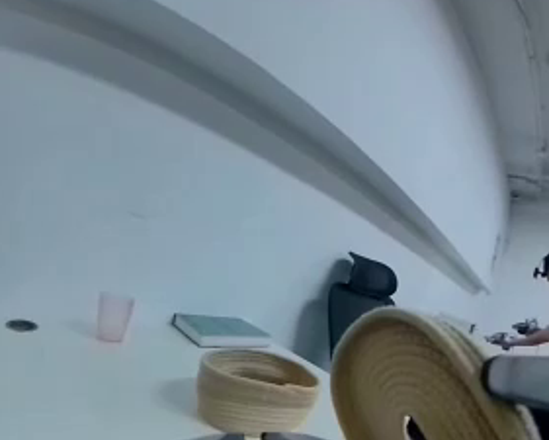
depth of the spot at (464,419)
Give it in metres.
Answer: 0.142
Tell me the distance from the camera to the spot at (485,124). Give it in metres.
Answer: 2.582
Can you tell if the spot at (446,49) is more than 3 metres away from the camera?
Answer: no
